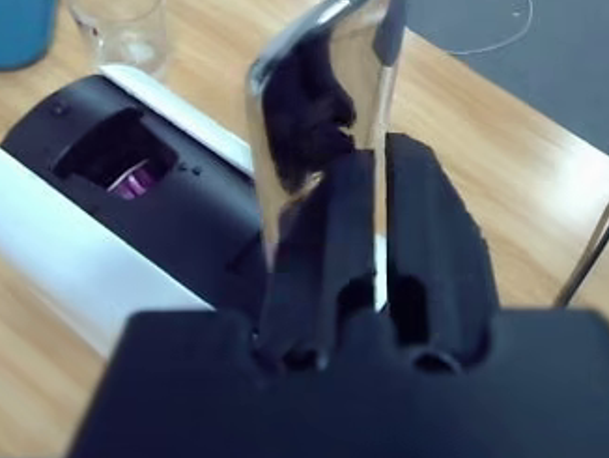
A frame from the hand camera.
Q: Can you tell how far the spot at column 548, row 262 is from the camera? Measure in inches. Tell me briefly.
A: About 18.4 inches from the camera.
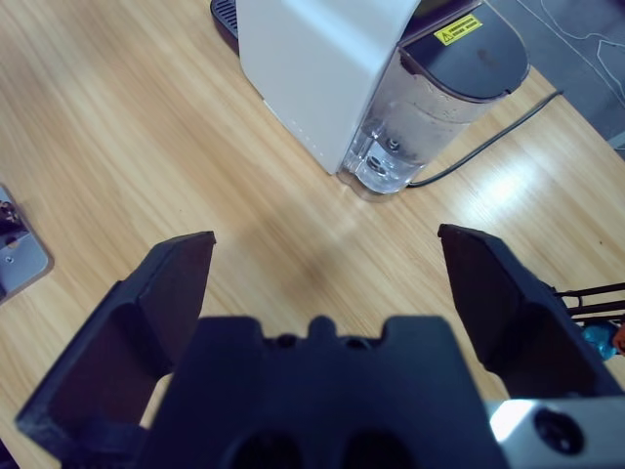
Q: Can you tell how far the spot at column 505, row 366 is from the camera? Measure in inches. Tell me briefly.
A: About 3.3 inches from the camera.
